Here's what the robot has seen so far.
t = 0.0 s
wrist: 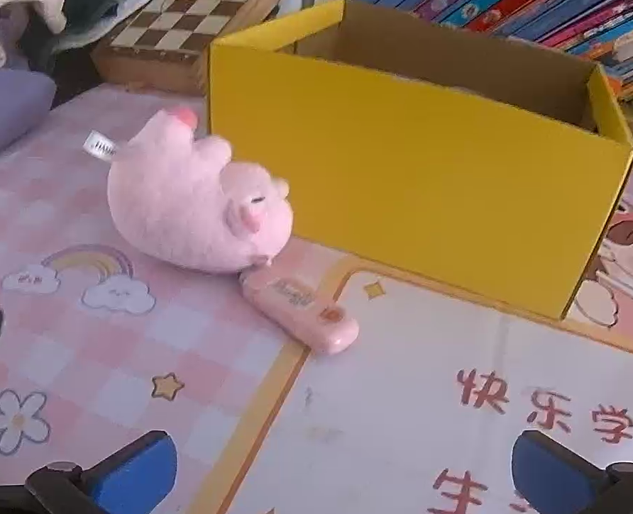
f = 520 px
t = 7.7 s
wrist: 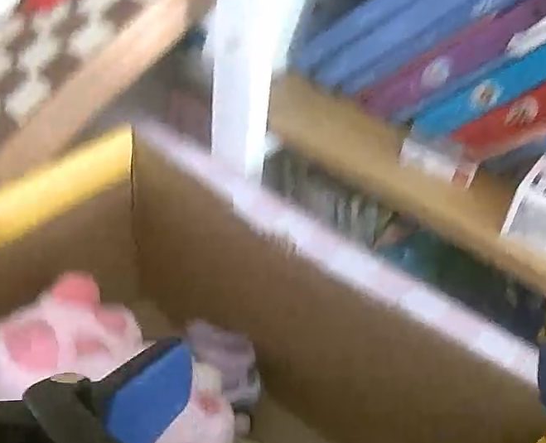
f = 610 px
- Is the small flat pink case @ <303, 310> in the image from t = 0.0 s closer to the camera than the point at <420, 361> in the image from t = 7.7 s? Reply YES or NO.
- NO
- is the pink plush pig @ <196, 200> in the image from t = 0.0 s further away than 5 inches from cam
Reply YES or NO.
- YES
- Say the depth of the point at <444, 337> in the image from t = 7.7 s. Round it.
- 8 inches
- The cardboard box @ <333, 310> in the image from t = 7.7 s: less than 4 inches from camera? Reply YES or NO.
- NO
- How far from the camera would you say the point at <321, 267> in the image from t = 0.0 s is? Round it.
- 12 inches
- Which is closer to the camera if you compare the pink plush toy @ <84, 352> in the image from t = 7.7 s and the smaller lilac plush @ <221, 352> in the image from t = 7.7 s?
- the pink plush toy
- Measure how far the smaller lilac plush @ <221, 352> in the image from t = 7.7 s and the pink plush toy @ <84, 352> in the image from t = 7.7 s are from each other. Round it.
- 3 inches
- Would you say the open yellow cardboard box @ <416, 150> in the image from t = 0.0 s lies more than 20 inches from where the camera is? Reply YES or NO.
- NO
